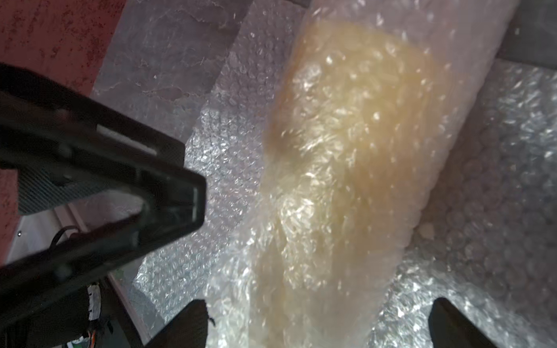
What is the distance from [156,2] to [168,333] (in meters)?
0.418

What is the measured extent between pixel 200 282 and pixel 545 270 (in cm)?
25.4

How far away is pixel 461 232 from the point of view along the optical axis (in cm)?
14.0

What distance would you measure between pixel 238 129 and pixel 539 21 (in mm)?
226

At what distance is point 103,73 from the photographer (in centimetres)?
45.0

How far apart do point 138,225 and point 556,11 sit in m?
0.217

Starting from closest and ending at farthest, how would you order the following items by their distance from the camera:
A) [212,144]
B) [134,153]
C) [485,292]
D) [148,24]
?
[134,153] → [485,292] → [212,144] → [148,24]

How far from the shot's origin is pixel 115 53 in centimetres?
43.4

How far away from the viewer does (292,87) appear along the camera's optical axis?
0.401 ft

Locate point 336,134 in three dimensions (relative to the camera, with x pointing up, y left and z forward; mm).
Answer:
(16, -25, 111)

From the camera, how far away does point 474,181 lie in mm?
139

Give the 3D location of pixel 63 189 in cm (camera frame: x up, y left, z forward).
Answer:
(-0.7, 11.0, 15.6)

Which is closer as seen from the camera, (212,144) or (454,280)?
(454,280)

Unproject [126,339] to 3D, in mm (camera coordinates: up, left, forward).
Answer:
(-160, 154, 306)

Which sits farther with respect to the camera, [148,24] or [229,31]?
[148,24]

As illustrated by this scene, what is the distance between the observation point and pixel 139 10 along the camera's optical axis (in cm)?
41.0

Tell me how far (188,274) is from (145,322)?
0.267ft

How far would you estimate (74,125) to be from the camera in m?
0.065

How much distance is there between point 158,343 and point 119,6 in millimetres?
590

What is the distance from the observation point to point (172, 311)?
282 millimetres

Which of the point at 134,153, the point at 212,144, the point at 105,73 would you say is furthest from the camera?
the point at 105,73

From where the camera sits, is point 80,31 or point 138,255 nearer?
point 138,255

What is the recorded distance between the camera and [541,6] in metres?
0.129
